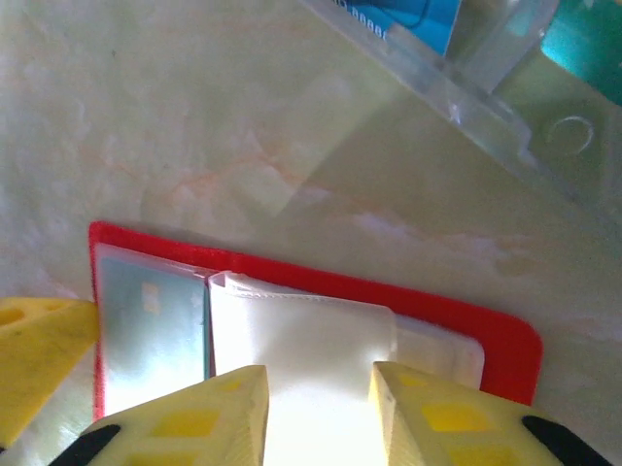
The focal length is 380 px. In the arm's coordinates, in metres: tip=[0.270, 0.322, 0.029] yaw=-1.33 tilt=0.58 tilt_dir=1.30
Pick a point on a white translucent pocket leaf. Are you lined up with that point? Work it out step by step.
White translucent pocket leaf: pixel (301, 335)
Where the gripper would land: (338, 364)
Gap right in the picture ≈ -0.011 m
Gap up in the picture ≈ 0.007 m
Picture right, in the arm's axes = (cos(yaw), sin(yaw)) = (cos(-1.33), sin(-1.33)) = (0.238, -0.971)
Picture up, in the arm's axes = (-sin(yaw), cos(yaw)) = (0.971, 0.238)
Move = gap right × picture right + gap up × picture up = -0.011 × (0.238, -0.971) + 0.007 × (0.971, 0.238) = (0.004, 0.012) m
Goal = tip + move = (0.270, 0.322) + (0.004, 0.012) = (0.274, 0.334) m
Distance to move = √(0.004² + 0.012²) = 0.013 m
Lined up (within 0.02 m)? 0.013 < 0.02, so yes
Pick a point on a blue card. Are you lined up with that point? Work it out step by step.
Blue card: pixel (418, 19)
Where the gripper would land: (338, 364)
Gap right in the picture ≈ 0.024 m
Gap up in the picture ≈ 0.076 m
Picture right, in the arm's axes = (cos(yaw), sin(yaw)) = (cos(-1.33), sin(-1.33)) = (0.238, -0.971)
Picture up, in the arm's axes = (-sin(yaw), cos(yaw)) = (0.971, 0.238)
Move = gap right × picture right + gap up × picture up = 0.024 × (0.238, -0.971) + 0.076 × (0.971, 0.238) = (0.080, -0.005) m
Goal = tip + move = (0.270, 0.322) + (0.080, -0.005) = (0.350, 0.317) m
Distance to move = √(0.080² + (-0.005)²) = 0.080 m
Lined up (within 0.02 m)? 0.080 ≥ 0.02, so no
